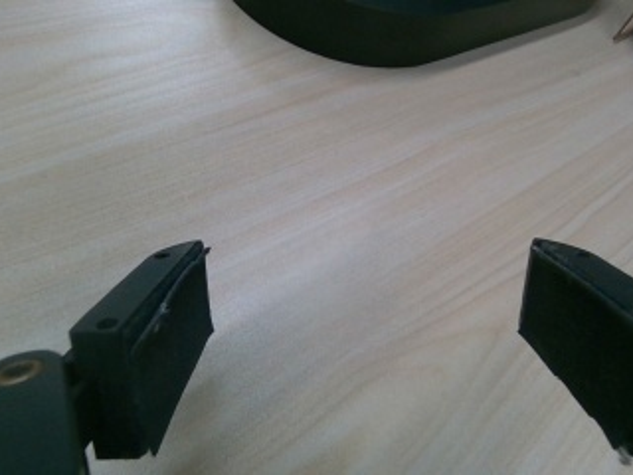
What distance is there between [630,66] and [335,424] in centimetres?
29.2

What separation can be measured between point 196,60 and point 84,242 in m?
0.094

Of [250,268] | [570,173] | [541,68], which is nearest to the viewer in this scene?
[250,268]

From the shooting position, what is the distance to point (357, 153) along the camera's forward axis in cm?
17.8

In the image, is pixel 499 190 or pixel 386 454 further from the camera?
pixel 499 190

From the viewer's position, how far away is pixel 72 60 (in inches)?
6.63

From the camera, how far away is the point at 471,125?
0.667 ft

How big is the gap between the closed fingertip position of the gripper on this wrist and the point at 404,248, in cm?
5.2

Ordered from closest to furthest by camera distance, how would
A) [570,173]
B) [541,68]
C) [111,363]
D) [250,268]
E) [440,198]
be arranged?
[111,363]
[250,268]
[440,198]
[570,173]
[541,68]

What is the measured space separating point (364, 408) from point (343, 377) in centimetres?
1.1

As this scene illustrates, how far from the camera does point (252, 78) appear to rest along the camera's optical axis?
18.6 centimetres

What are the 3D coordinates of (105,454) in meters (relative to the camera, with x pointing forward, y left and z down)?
(0.067, 0.033, 0.034)

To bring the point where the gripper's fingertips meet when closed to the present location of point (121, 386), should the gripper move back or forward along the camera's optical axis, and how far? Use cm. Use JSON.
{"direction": "back", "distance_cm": 4.8}

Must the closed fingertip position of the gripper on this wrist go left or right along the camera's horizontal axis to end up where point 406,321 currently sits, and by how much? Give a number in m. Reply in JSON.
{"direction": "right", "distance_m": 0.018}

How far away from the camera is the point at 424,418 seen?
130mm

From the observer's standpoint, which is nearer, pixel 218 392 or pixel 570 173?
pixel 218 392

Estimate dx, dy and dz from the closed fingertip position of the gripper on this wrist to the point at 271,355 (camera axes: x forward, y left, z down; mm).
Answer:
(18, 26, 29)

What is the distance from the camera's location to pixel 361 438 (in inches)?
4.87

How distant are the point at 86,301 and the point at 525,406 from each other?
0.465 ft

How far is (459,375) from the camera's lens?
140 millimetres

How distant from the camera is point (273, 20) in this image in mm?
198

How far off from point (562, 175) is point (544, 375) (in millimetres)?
101

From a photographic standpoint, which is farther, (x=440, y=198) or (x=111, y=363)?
(x=440, y=198)

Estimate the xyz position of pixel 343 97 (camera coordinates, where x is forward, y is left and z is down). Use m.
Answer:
(0.192, -0.012, -0.063)

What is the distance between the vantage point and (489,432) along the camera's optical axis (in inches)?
5.21

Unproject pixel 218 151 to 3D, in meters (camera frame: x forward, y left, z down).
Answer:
(0.163, 0.037, -0.033)
